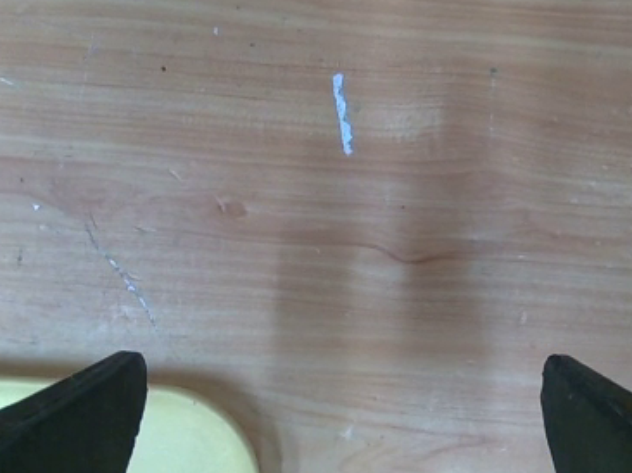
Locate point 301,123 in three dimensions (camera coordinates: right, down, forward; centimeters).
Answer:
(-0.4, -3.6, 22.2)

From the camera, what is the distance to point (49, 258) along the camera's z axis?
22.7 cm

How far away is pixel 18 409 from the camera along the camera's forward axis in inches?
4.35

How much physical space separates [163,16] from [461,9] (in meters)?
0.10

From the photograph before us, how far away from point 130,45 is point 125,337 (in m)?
0.09

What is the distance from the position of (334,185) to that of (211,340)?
0.216 ft

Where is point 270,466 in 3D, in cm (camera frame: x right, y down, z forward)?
(-1.5, 7.9, 22.7)

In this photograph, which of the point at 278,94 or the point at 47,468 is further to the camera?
the point at 278,94

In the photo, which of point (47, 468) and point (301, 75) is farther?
point (301, 75)

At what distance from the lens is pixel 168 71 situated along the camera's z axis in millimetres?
223

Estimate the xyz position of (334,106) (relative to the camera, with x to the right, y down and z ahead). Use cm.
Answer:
(0.6, -4.2, 22.1)

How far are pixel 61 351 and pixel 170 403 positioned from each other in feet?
0.13

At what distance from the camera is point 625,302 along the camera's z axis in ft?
0.72

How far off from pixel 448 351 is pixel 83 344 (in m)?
0.12

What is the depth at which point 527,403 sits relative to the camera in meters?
0.22

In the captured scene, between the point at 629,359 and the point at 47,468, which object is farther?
the point at 629,359

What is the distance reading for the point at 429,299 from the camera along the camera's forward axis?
0.22 m

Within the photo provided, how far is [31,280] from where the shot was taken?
228mm

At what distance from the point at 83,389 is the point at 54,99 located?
13.1 cm

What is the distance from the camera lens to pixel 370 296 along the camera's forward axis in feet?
0.73

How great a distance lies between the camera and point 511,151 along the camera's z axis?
21.9cm
